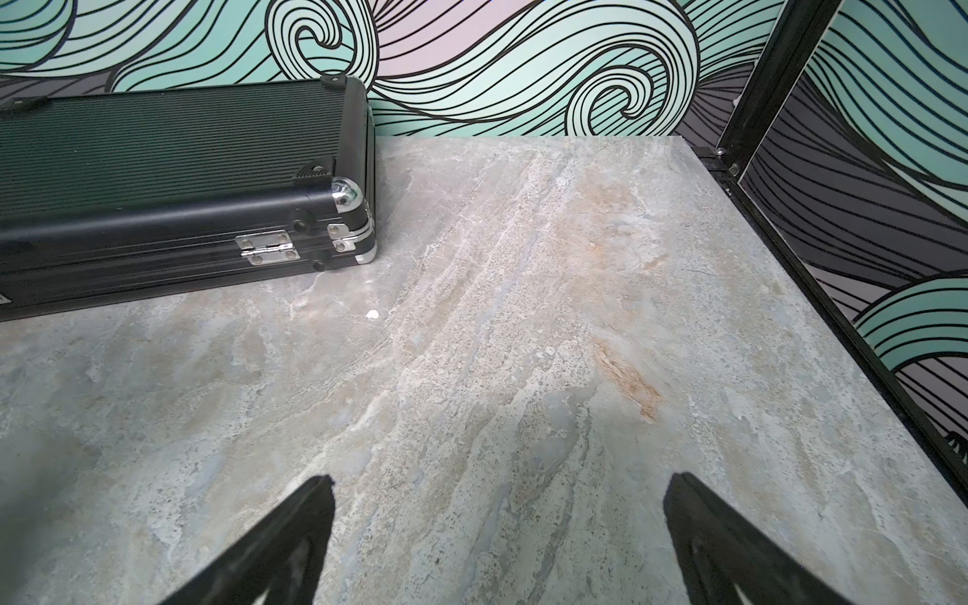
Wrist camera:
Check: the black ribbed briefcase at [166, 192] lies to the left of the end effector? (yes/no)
yes
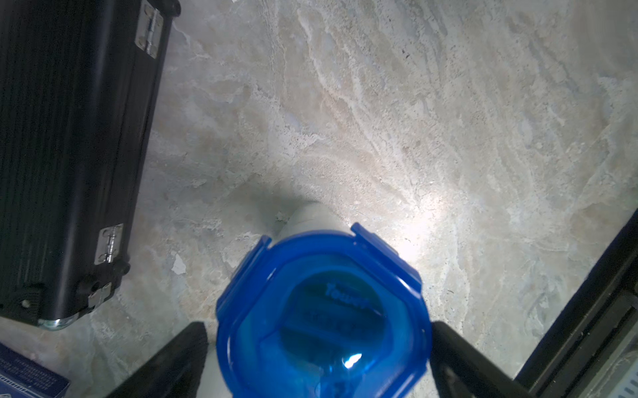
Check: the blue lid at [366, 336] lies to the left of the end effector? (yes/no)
no
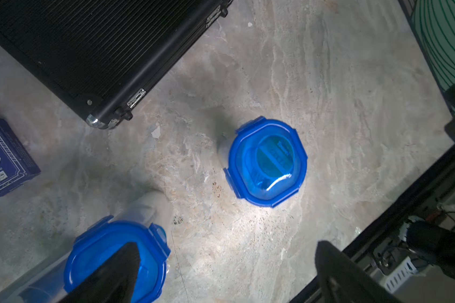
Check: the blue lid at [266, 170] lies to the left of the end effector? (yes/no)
no
